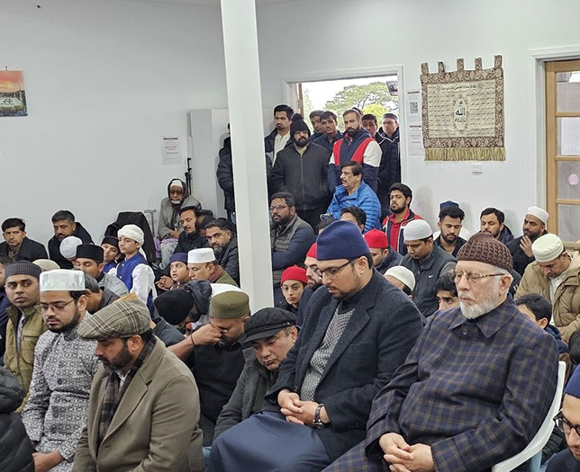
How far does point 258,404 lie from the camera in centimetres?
336

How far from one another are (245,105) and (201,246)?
2.47 metres

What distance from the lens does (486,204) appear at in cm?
788

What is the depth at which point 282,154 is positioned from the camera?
27.4ft

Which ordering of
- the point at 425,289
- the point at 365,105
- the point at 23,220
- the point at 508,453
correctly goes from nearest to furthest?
the point at 508,453 < the point at 425,289 < the point at 23,220 < the point at 365,105

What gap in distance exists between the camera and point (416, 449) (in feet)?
8.29

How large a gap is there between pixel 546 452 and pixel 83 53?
648 centimetres

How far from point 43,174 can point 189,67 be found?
221cm

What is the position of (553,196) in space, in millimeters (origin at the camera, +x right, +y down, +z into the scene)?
(2415, -362, 7573)

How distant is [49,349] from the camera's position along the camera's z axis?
3676mm

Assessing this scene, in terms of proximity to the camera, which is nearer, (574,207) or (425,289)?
(425,289)

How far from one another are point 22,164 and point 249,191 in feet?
13.3

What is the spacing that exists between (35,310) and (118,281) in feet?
3.66

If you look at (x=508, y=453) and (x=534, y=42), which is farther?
(x=534, y=42)

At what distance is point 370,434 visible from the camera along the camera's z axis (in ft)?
8.94

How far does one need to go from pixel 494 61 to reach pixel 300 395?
5352 mm

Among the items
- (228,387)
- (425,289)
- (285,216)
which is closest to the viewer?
(228,387)

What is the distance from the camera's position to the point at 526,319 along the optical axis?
2686mm

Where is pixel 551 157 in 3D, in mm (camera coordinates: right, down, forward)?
(2379, -711, 7521)

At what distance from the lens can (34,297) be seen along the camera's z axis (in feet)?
13.4

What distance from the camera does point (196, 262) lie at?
500cm

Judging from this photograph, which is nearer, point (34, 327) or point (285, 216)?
point (34, 327)

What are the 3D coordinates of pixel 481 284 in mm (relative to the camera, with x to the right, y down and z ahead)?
(629, 161, 2700)
